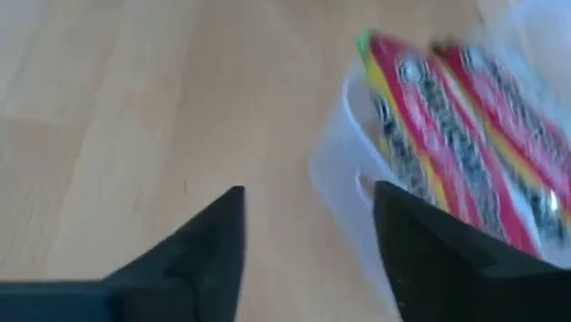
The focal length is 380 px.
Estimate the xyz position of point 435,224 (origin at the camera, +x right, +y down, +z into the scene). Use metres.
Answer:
(0.030, 0.013, 0.078)

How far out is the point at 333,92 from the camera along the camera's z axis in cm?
25.8

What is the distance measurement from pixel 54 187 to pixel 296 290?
13.8 cm

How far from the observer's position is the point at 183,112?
223mm

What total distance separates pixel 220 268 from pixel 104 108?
0.563ft

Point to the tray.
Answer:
(356, 204)

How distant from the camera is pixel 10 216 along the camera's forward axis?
0.179m

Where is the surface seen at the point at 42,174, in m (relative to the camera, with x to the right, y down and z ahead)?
(-0.128, 0.007, 0.189)

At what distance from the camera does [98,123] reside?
20.7cm

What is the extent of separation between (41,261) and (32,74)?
0.349ft

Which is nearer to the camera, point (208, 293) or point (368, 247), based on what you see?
point (208, 293)

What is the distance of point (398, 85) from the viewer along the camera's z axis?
0.551 ft

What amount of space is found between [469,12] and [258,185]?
252mm

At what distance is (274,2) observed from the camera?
0.896ft

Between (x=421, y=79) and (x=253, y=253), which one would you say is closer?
(x=421, y=79)

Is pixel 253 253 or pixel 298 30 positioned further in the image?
pixel 298 30

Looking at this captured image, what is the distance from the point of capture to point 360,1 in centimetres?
29.7

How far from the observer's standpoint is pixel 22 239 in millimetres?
177
